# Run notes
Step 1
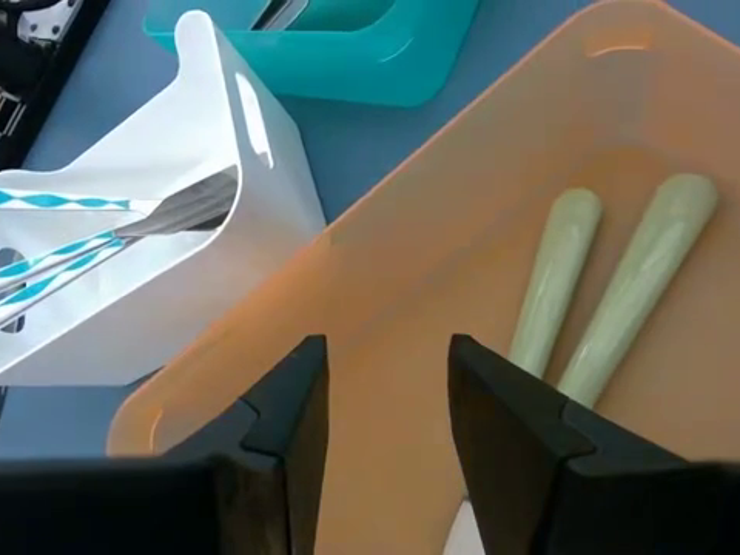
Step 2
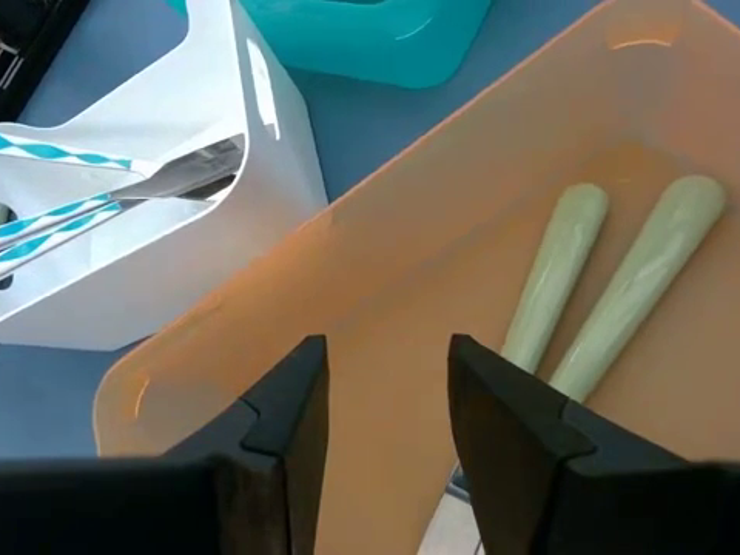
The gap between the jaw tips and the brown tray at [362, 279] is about 11.2 centimeters.
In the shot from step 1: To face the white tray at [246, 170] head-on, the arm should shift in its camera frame up.
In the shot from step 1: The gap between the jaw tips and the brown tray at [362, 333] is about 12.9 centimeters.
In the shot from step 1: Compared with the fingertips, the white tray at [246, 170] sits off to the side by 4.9 centimeters to the left.
